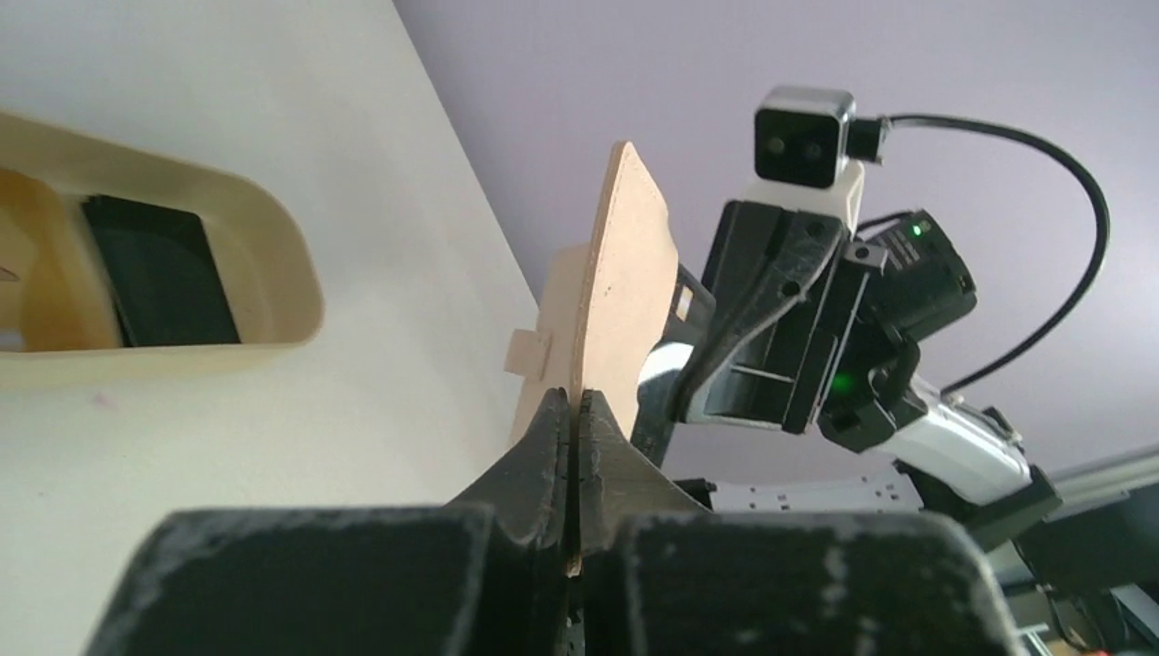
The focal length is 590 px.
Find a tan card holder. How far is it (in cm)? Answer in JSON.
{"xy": [622, 274], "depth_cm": 16.1}
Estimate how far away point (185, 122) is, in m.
0.36
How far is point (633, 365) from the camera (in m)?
0.18
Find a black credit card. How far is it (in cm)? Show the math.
Location: (157, 274)
Endpoints: (111, 286), (211, 255)
Span in the image = √((211 − 111)² + (286 − 255)²) = 105 px
Actual span ≈ 5.6 cm
Distance = focal length × actual span / span in the image = 590 × 5.6 / 105 = 31.5 cm
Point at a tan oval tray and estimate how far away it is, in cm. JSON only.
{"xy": [280, 226], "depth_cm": 34.2}
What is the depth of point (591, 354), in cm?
14.8
